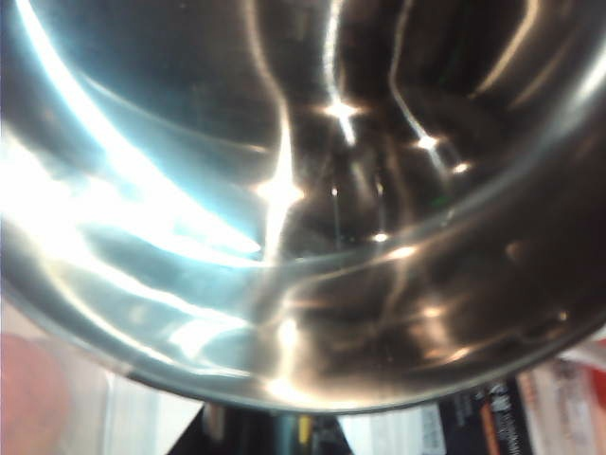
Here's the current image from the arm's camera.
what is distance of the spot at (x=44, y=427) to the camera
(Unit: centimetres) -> The spot at (x=44, y=427) sits about 21.8 cm away.
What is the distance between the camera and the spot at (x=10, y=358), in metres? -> Approximately 0.226 m.
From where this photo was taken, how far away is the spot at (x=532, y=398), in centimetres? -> The spot at (x=532, y=398) sits about 21.4 cm away.
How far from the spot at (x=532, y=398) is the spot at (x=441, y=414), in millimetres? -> The distance is about 45 mm.
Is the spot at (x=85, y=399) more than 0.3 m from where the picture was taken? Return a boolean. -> False
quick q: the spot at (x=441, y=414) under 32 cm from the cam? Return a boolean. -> True
